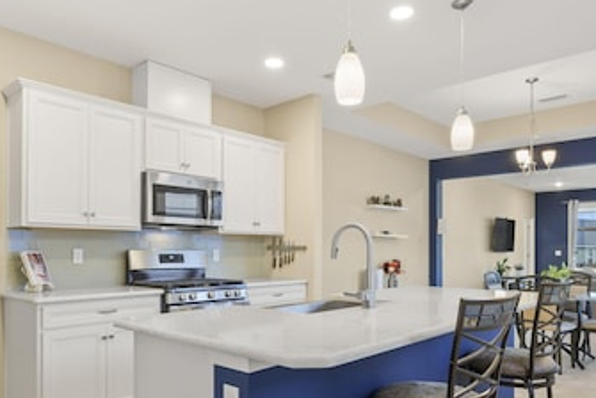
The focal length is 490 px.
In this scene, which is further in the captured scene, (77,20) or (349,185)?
(349,185)

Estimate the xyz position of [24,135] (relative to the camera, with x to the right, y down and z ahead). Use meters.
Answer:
(-1.78, -0.40, 3.22)

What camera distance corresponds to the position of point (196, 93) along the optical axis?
428 cm

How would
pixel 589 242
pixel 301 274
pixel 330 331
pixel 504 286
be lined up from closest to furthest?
pixel 330 331 < pixel 301 274 < pixel 504 286 < pixel 589 242

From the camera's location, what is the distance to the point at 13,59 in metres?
3.46

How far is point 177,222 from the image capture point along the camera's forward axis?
3.91 m

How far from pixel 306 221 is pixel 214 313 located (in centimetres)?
268

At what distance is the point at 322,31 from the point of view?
349 cm

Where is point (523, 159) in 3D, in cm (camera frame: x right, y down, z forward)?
(259, -44, 574)

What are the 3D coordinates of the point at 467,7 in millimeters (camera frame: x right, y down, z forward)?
(1038, -1162, 3153)

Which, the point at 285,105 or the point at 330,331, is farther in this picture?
the point at 285,105

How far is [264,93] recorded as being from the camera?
4.74 metres

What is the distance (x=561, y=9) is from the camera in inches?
125

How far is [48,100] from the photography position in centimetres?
333

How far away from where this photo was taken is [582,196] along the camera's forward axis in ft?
38.0

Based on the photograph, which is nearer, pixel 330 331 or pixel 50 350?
pixel 330 331

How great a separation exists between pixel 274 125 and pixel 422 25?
2.07 metres

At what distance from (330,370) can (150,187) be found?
2439 millimetres

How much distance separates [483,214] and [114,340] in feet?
27.8

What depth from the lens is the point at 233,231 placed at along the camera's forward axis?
4441mm

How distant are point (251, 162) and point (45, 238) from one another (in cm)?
188

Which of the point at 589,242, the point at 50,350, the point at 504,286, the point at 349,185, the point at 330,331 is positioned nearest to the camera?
the point at 330,331

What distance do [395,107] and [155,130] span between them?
10.4 feet
